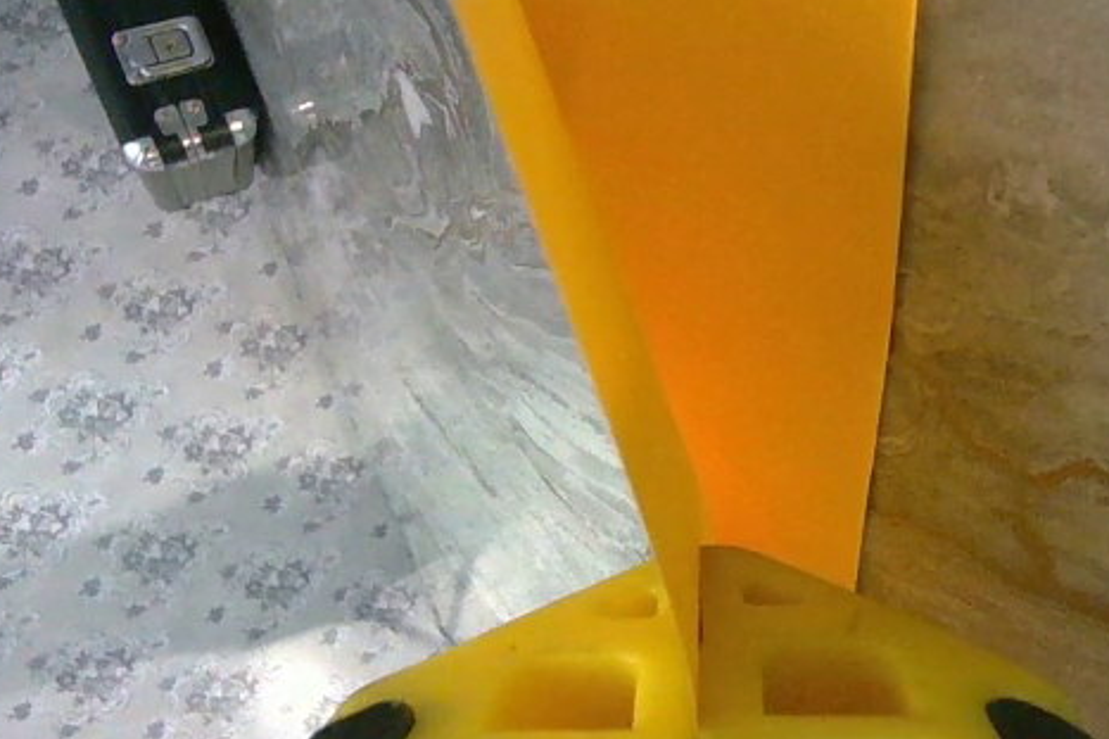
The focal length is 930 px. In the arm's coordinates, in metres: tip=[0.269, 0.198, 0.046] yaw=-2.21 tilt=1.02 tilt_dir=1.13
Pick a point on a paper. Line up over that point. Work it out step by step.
Paper: pixel (732, 224)
Going straight down, the gripper lands at: (935, 462)
Offset right in the image ≈ -0.015 m
Offset up in the image ≈ 0.031 m
Image right, in the arm's axes = (cos(yaw), sin(yaw)) = (cos(-2.21), sin(-2.21)) = (-0.597, -0.803)
Image up, in the arm's axes = (-sin(yaw), cos(yaw)) = (0.803, -0.597)
Move = offset right × image right + offset up × image up = -0.015 × (-0.597, -0.803) + 0.031 × (0.803, -0.597) = (0.034, -0.006) m
Goal = tip + move = (0.269, 0.198) + (0.034, -0.006) = (0.303, 0.192) m
Distance to move = √(0.034² + (-0.006)²) = 0.035 m
Lined up already (within 0.02 m)? 0.035 ≥ 0.02, so no
